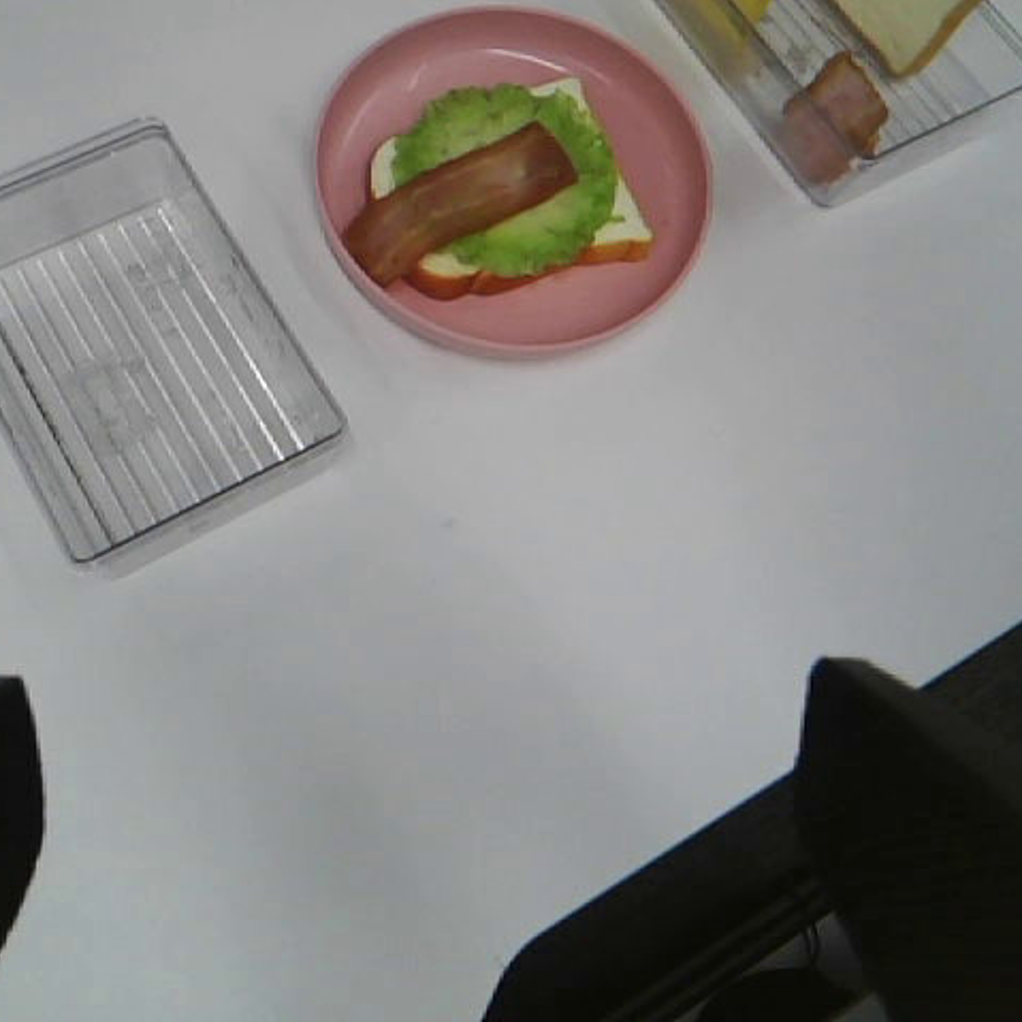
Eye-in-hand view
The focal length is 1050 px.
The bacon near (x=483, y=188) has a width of 3.7cm.
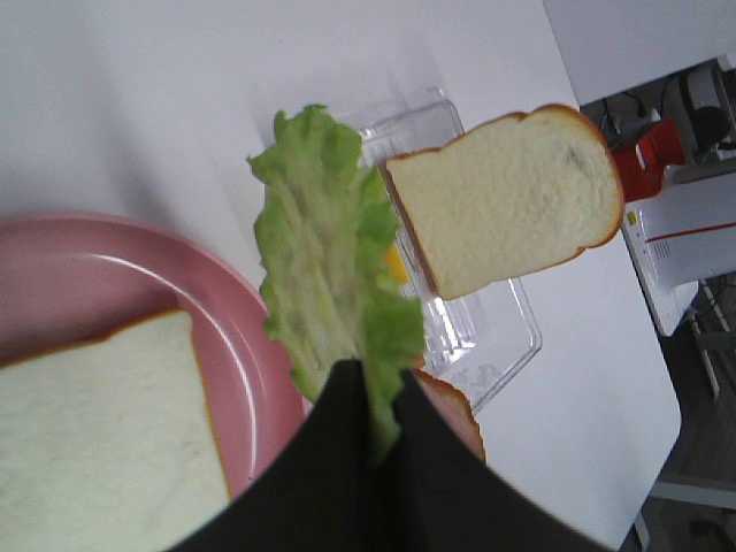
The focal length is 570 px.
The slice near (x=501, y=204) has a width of 13.0cm.
